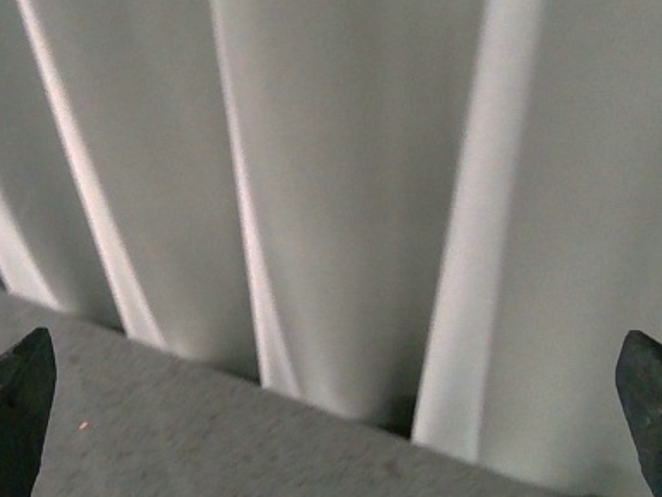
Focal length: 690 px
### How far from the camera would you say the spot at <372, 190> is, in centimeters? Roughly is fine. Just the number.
40

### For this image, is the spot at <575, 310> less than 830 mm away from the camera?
yes

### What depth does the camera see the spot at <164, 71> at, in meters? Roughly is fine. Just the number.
0.42

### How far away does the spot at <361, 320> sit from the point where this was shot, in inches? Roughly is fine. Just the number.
18

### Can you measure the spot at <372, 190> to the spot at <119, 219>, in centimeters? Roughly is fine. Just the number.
20

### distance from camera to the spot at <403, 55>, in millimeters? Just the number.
350

